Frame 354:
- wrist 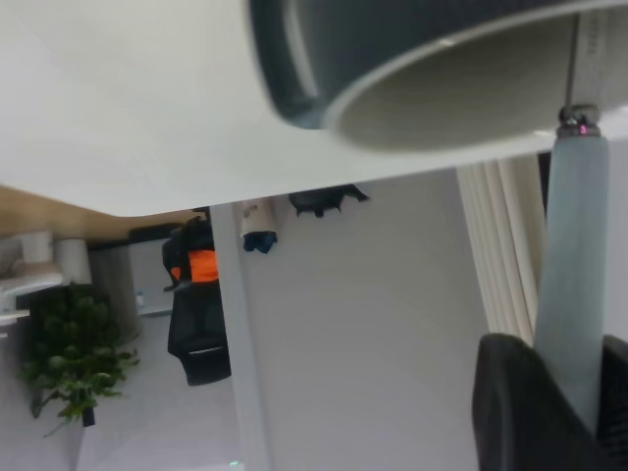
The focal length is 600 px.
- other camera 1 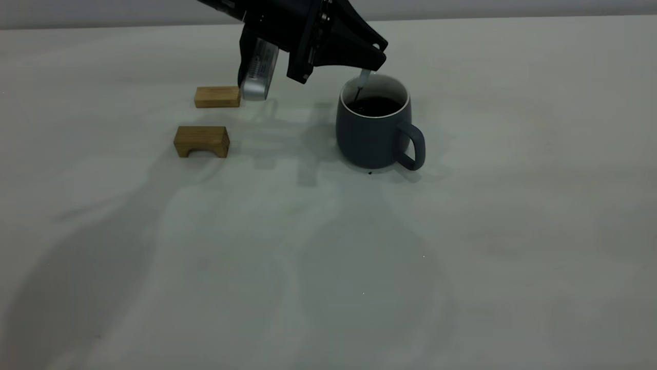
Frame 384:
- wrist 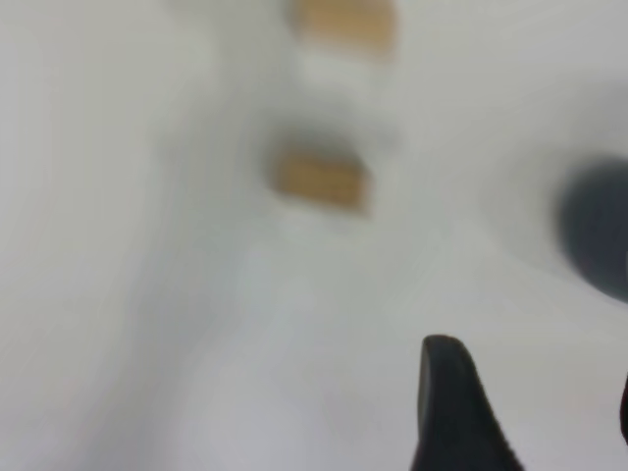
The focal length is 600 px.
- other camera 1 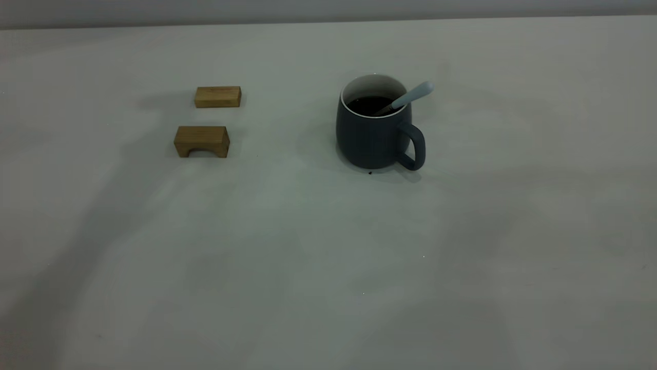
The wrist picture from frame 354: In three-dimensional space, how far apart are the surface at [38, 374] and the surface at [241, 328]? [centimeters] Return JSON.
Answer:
{"estimate_cm": 571}
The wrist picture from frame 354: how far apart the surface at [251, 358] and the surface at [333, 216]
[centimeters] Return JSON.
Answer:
{"estimate_cm": 44}
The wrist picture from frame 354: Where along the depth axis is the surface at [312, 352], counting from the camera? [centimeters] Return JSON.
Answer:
{"estimate_cm": 158}
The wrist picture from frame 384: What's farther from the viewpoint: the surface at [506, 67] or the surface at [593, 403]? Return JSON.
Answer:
{"estimate": "surface at [593, 403]"}
